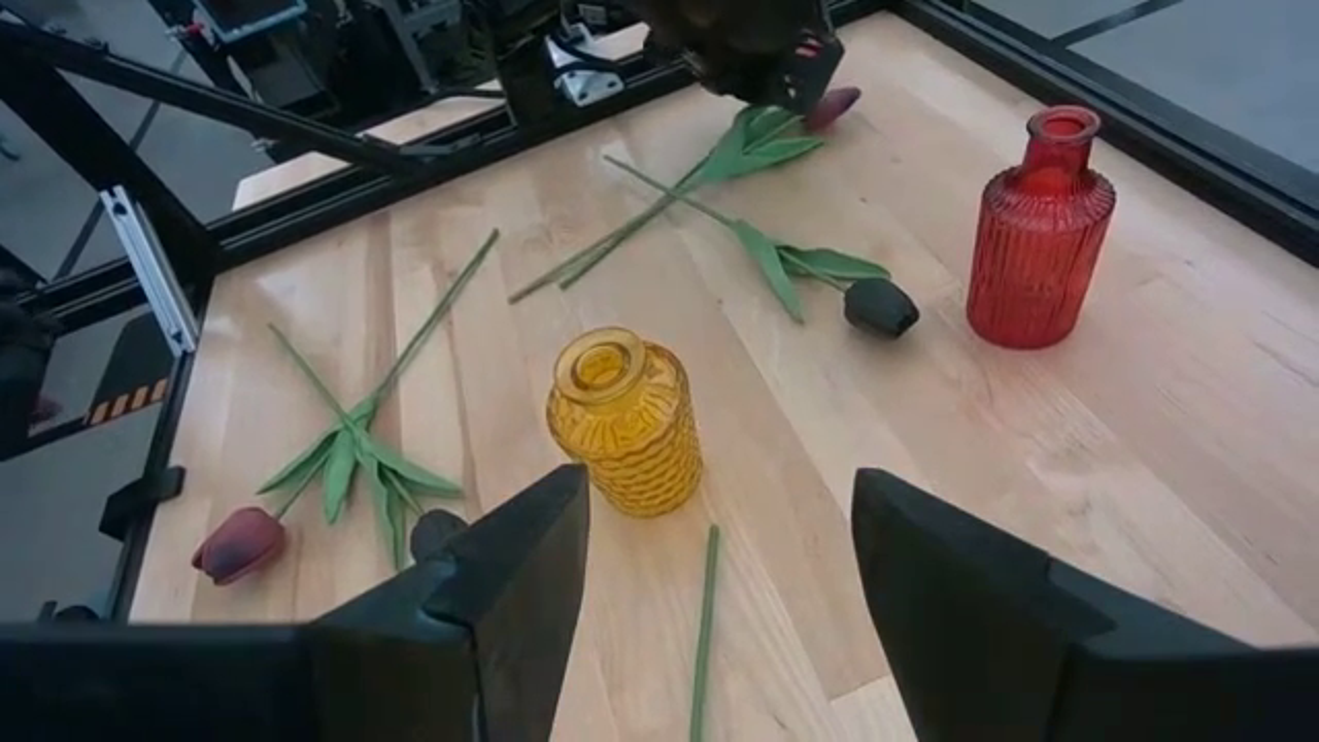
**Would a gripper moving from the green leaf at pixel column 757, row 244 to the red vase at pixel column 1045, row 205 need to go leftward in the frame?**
no

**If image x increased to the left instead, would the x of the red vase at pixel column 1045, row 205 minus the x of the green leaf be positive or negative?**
negative

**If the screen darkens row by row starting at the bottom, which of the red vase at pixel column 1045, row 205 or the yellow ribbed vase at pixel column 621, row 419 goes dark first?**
the yellow ribbed vase

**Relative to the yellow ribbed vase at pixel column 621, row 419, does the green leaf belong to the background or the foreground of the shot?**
the background

